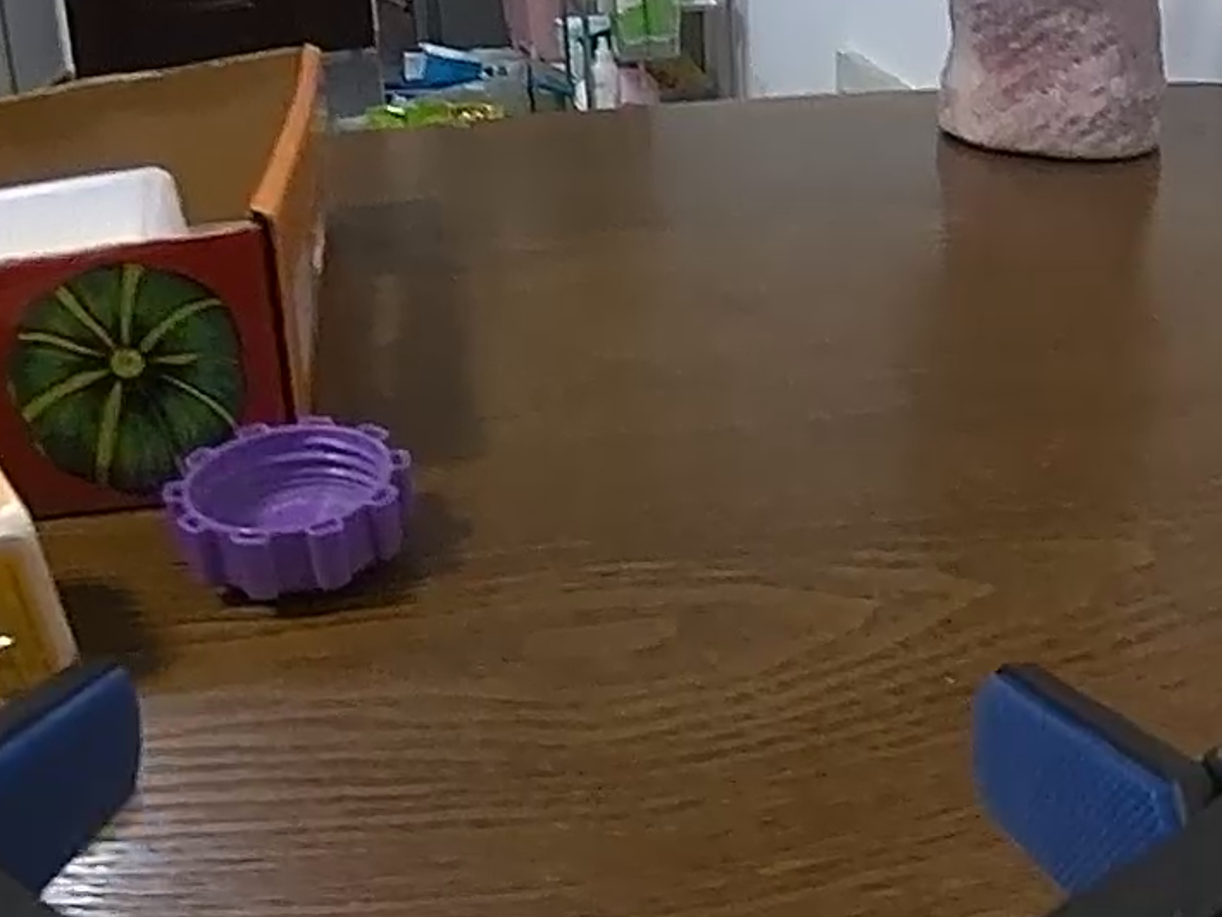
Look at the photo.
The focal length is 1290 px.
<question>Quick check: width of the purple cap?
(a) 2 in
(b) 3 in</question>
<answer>(a)</answer>
